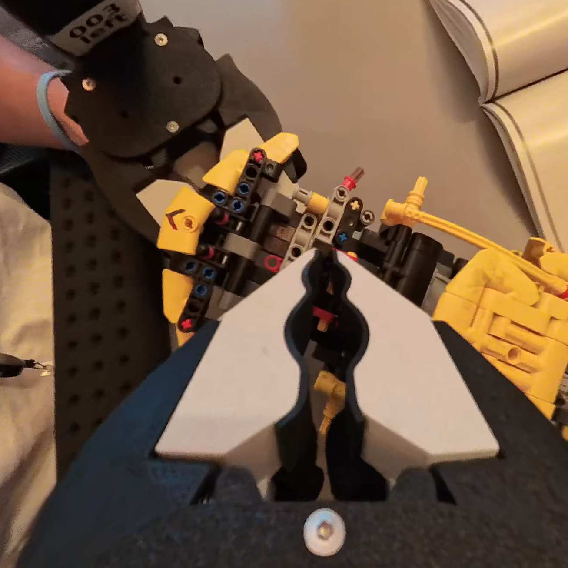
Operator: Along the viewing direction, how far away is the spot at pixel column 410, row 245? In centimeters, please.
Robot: Roughly 14.5cm
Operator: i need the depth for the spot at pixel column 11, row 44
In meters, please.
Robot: Roughly 0.313m
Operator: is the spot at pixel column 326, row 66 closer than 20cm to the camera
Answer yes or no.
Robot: No
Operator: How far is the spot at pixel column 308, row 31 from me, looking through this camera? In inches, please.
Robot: Roughly 12.4in
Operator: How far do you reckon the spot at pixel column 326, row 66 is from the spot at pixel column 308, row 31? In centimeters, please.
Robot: Roughly 4.3cm
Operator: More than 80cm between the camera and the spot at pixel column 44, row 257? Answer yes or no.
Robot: No
